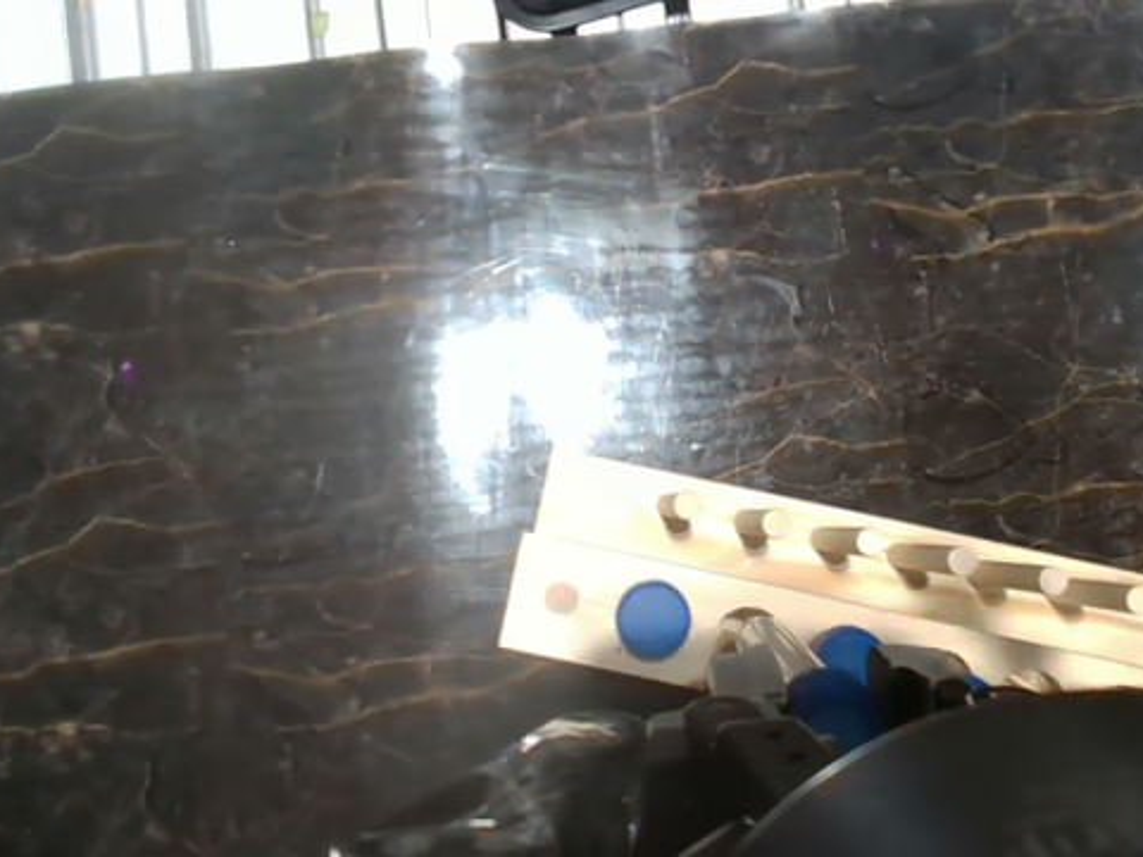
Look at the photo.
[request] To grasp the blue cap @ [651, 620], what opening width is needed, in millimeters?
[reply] 20 millimeters
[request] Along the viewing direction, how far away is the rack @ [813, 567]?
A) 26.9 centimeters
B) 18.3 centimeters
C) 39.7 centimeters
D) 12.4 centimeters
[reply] C) 39.7 centimeters
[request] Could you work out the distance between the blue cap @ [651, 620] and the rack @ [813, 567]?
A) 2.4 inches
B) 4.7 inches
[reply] B) 4.7 inches
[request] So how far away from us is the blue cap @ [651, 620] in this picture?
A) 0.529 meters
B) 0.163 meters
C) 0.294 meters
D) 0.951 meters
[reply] C) 0.294 meters
